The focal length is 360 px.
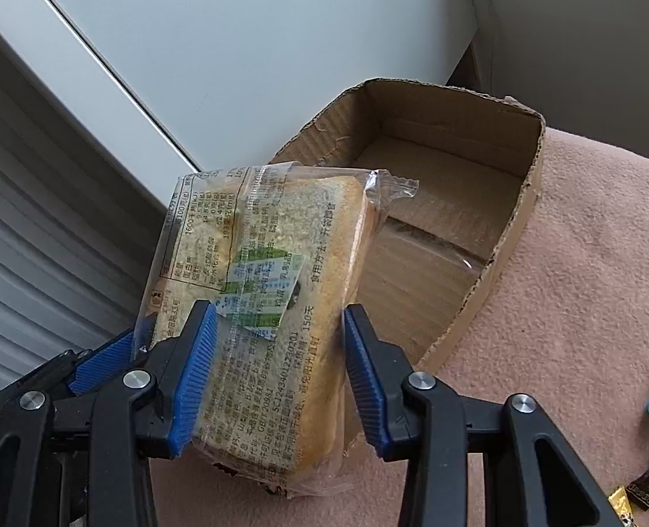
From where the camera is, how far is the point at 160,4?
184 mm

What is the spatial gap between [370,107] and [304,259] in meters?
0.228

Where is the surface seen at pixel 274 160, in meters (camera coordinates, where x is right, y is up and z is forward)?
(-0.037, 0.078, 0.262)

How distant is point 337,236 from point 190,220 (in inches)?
2.65

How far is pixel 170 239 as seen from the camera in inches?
5.64

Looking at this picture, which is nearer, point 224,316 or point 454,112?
point 224,316

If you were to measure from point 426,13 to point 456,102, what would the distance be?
32.1cm

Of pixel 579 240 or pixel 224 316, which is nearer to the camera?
pixel 224 316

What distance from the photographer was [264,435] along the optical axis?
105mm

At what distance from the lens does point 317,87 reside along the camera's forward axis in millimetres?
327

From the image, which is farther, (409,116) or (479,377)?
(409,116)

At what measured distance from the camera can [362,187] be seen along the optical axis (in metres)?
0.116

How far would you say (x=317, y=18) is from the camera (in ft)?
0.952

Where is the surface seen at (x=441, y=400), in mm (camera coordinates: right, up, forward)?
(27, -31, 73)

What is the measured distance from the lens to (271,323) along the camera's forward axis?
0.114 metres

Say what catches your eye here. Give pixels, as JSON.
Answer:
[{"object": "pink tablecloth", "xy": [591, 296]}]

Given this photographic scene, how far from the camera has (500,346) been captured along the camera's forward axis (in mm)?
192

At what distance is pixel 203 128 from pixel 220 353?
20.1cm
